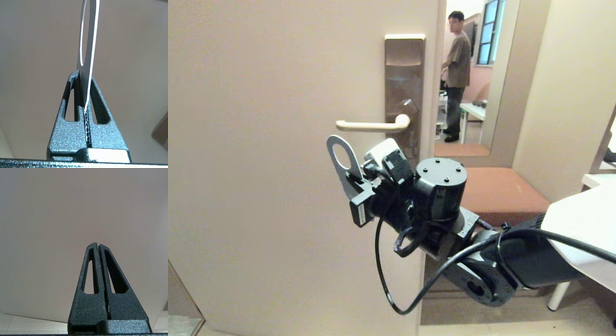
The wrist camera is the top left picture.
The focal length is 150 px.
Taking depth into account, what's the distance between point column 4, row 149 and point column 46, row 35 (centimeters)?
93.3 cm or so.

How far off is point column 0, row 63 from point column 66, row 75 (centimeters)?
Just about 58.0 cm.

Point column 117, row 81 or point column 0, row 63, farther from camera?
Point column 0, row 63 sits farther back.

